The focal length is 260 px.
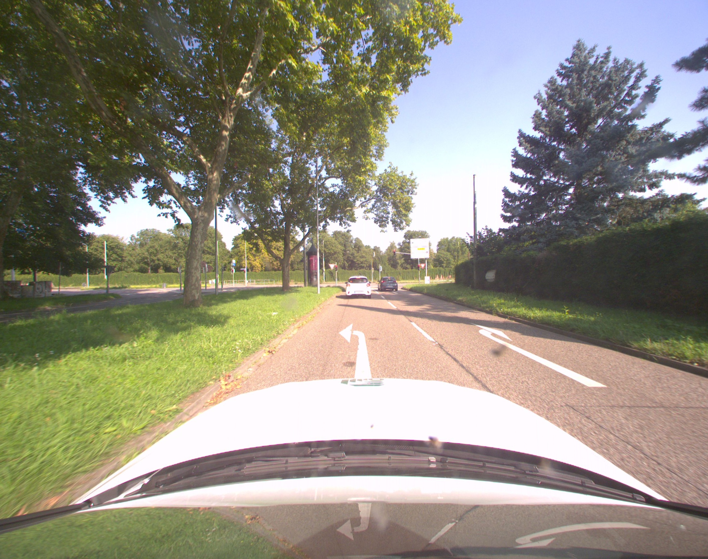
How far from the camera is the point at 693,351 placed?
14.3ft

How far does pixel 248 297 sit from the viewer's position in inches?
668

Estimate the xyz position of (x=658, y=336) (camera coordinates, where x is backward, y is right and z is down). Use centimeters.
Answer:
(-511, 577, 111)

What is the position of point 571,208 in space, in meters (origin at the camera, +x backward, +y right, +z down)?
(-16.47, 13.24, -4.24)

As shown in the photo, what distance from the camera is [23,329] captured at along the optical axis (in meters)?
6.68

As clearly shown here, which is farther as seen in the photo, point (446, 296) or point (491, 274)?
point (491, 274)

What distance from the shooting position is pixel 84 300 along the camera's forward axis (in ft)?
64.3

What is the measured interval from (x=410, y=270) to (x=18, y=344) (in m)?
69.9

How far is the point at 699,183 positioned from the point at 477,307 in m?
8.24

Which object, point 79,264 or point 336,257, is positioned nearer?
point 79,264

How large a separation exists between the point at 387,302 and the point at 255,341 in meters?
10.4

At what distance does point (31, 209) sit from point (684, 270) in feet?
134

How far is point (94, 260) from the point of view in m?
25.1

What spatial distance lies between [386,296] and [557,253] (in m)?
10.6

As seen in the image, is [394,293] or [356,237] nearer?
[394,293]

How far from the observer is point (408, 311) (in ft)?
36.2

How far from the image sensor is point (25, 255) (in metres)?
22.1

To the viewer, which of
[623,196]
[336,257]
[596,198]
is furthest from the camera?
[336,257]

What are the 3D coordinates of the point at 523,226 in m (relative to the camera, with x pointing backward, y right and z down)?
(-15.99, 9.93, -3.08)

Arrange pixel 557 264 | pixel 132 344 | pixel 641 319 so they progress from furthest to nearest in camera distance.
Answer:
pixel 557 264
pixel 641 319
pixel 132 344

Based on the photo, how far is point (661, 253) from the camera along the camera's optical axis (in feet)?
24.7

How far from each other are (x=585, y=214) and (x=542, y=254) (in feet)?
9.80

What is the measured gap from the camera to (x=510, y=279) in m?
16.2
